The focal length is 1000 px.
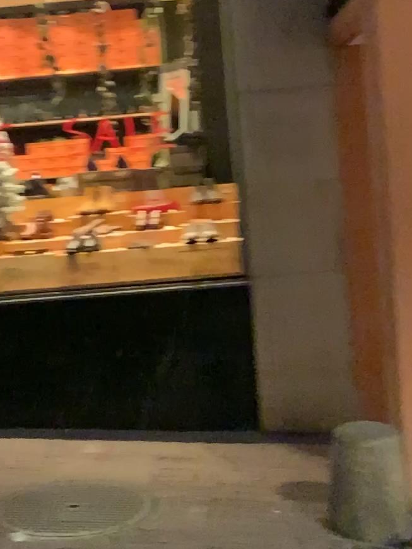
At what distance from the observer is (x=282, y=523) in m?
4.17

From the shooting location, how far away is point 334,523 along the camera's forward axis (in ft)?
13.7

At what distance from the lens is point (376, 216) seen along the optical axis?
4252 mm

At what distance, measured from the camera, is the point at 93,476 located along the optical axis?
188 inches
